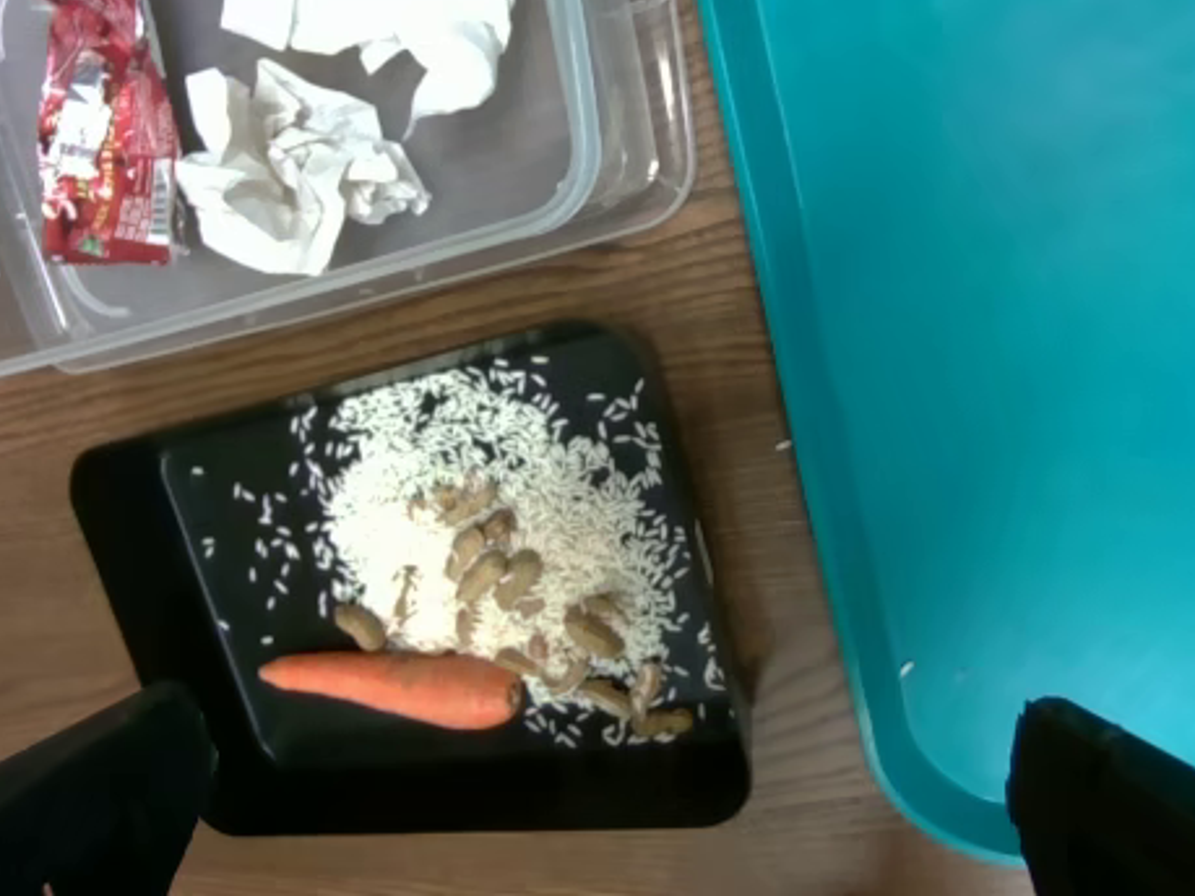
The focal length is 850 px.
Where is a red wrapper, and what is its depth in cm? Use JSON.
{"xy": [108, 144], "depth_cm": 32.9}
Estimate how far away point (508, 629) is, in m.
0.336
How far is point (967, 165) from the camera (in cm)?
25.8
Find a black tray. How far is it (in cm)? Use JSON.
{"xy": [334, 767], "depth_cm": 40.3}
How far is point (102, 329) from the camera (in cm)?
38.3
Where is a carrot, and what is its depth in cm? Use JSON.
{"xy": [456, 691], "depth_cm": 34.3}
